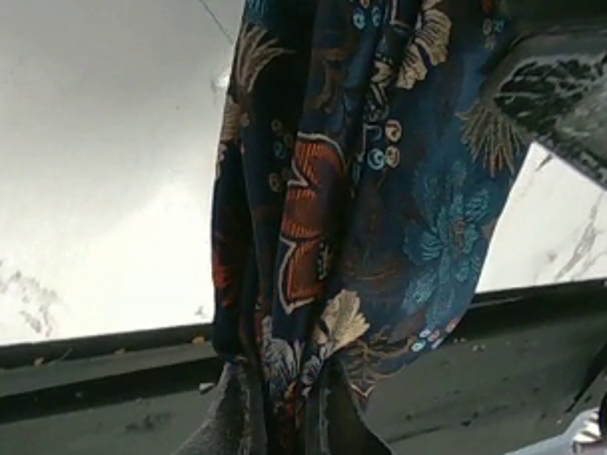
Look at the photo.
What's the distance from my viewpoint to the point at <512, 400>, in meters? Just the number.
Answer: 0.422
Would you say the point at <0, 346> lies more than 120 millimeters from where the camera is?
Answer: yes
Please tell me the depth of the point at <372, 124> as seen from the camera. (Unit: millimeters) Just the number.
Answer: 121
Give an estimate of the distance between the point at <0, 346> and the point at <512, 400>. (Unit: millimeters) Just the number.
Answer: 297
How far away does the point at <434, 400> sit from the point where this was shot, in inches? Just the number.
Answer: 14.5
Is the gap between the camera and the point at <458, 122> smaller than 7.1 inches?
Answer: yes
